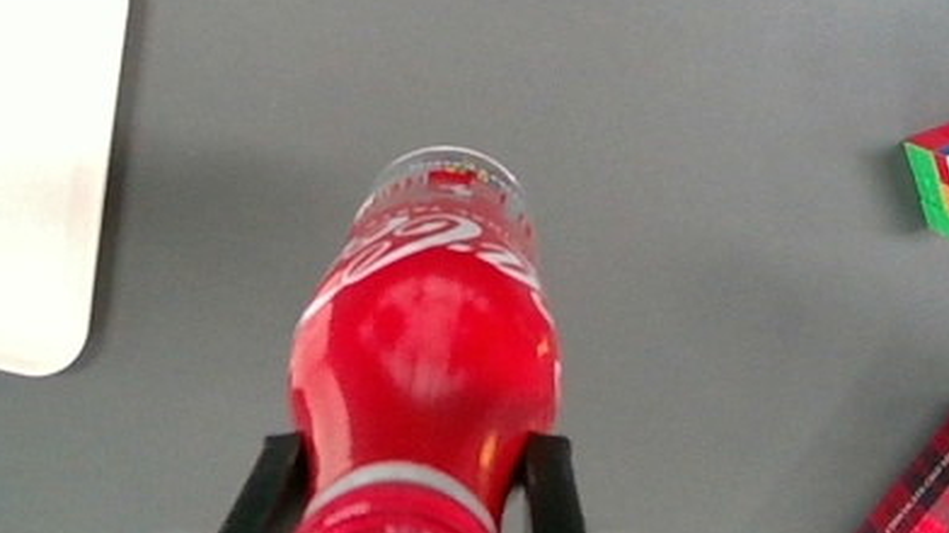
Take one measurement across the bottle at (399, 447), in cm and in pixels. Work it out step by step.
Actual size ~ 3.3 cm
Edges: (305, 439), (517, 458)
Size in the image = sqrt((517 - 305)**2 + (458 - 439)**2) = 213 px
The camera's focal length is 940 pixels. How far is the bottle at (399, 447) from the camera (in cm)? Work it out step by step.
Distance = focal length * actual size / size in the image = 940 * 3.3 / 213 = 14.6 cm
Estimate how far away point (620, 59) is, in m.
0.54
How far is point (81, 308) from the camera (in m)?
0.57
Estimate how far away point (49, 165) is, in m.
0.55
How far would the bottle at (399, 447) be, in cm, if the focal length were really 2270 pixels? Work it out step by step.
Distance = focal length * actual size / size in the image = 2270 * 3.3 / 213 = 35.2 cm
